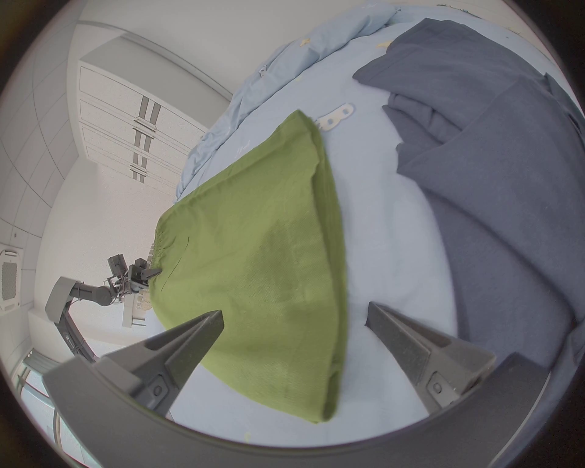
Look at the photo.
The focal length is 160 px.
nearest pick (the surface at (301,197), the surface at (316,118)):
The surface at (301,197)
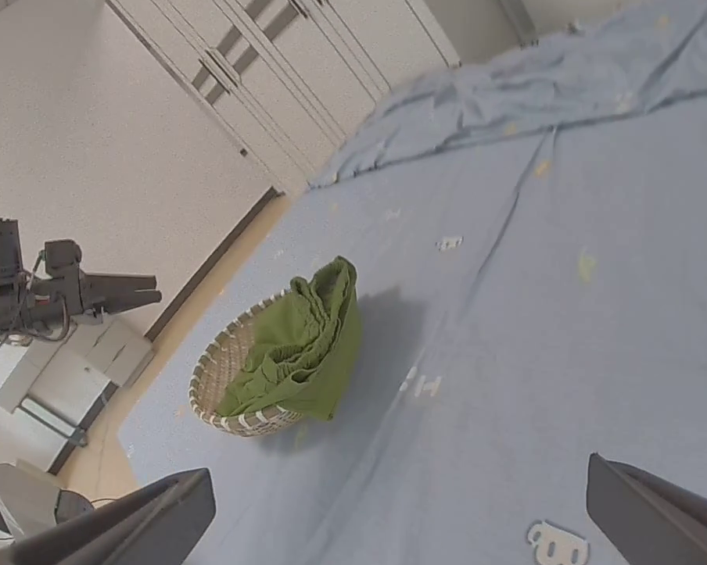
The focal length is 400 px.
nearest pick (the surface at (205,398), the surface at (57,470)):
The surface at (205,398)
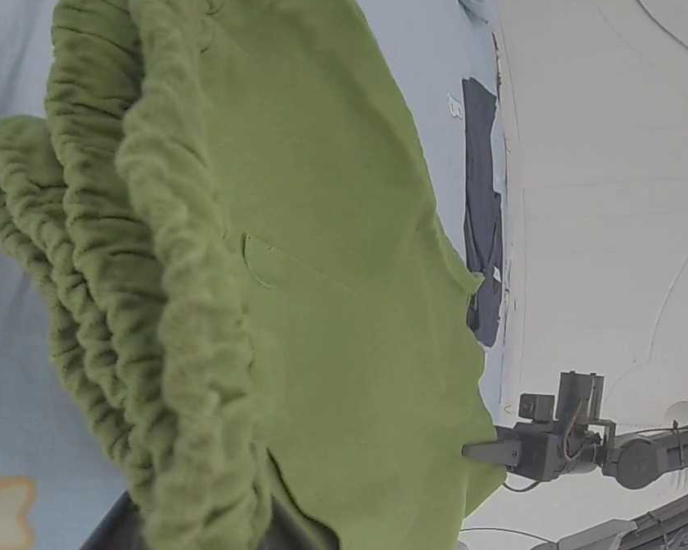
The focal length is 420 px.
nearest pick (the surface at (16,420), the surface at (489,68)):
The surface at (16,420)
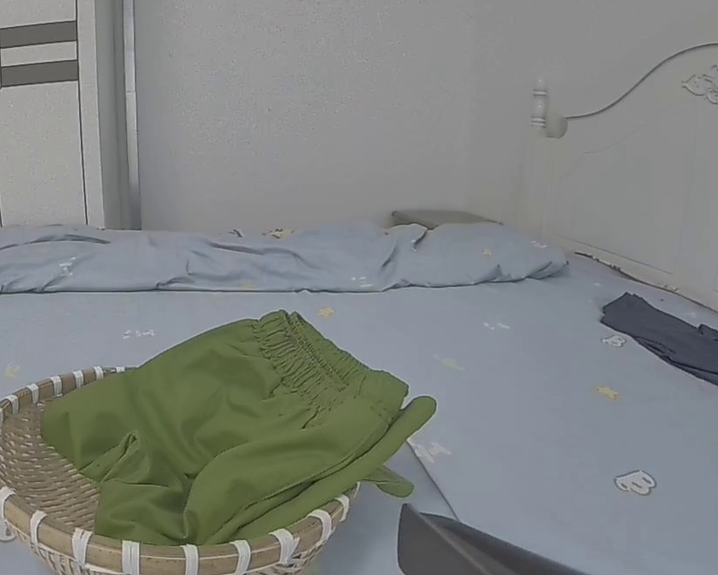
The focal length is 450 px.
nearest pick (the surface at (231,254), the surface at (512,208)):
The surface at (231,254)
